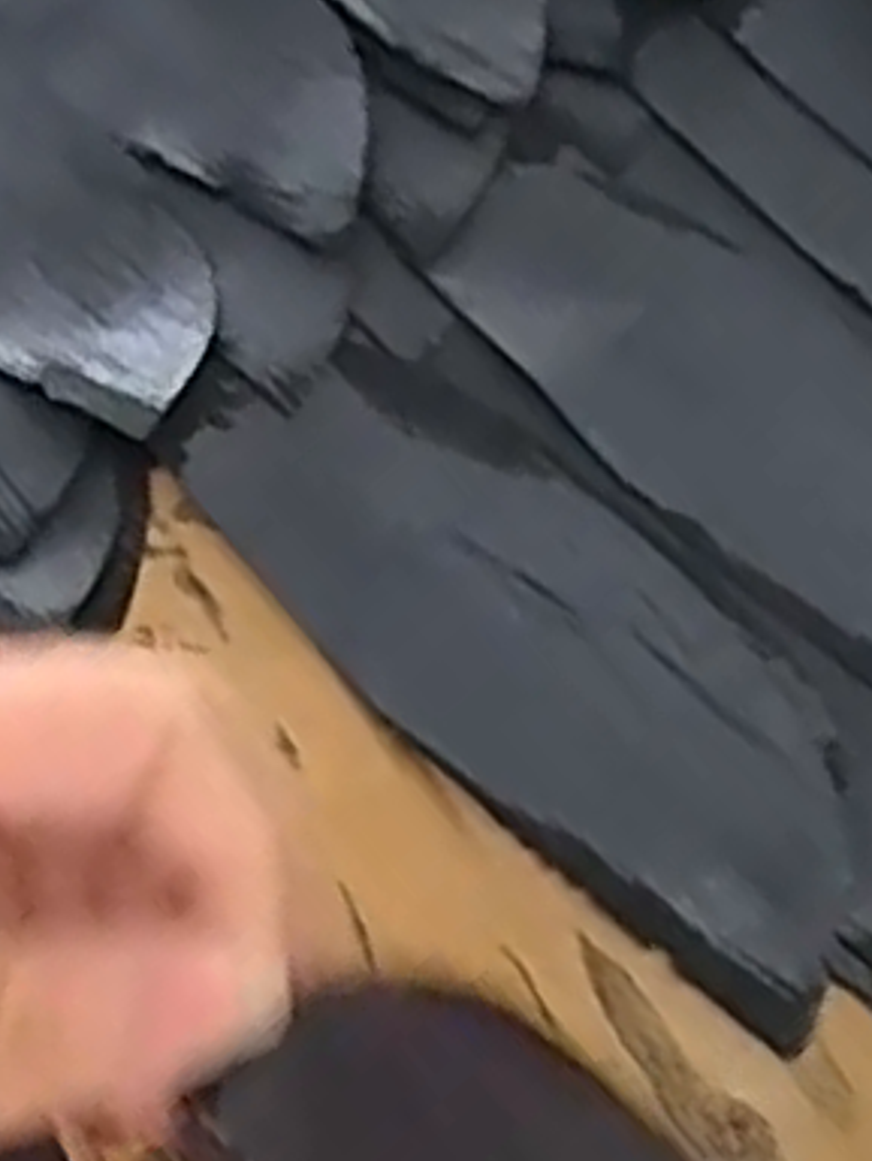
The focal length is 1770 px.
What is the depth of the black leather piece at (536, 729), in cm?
27.3
